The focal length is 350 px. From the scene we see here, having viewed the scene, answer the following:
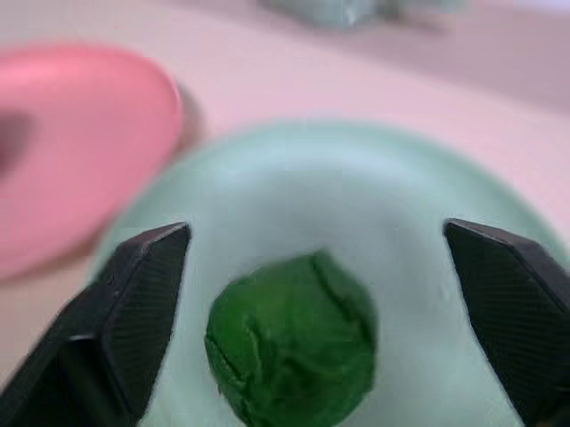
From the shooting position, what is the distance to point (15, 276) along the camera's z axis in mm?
157

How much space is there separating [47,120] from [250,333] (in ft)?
0.742

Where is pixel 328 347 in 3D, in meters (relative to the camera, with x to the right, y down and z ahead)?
(0.013, 0.037, 0.097)

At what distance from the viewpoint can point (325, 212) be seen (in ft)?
0.601

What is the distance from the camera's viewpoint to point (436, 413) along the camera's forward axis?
116mm

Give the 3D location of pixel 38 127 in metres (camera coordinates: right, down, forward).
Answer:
(-0.162, -0.057, 0.233)

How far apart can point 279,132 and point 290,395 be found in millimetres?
143

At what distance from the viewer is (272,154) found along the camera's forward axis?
0.199 meters

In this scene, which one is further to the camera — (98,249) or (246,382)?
(98,249)

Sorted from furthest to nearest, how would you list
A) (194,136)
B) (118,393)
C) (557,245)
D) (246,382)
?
(194,136) > (557,245) > (246,382) > (118,393)

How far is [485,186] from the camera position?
17.8cm

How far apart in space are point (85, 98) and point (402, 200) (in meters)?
0.228

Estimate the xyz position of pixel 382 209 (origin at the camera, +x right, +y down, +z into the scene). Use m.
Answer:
(0.053, -0.002, 0.182)

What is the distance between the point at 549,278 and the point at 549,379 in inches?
0.71

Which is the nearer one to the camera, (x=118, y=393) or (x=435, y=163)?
(x=118, y=393)

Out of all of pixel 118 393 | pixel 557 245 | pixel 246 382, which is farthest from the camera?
pixel 557 245

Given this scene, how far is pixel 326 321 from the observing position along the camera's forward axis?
3.96 inches

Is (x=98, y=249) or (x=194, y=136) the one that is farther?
(x=194, y=136)

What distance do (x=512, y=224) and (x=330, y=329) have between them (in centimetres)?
11.7

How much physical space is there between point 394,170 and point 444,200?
0.101 ft

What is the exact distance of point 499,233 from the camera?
82 millimetres

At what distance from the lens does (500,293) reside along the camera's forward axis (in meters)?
0.075

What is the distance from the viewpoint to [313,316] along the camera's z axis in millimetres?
101
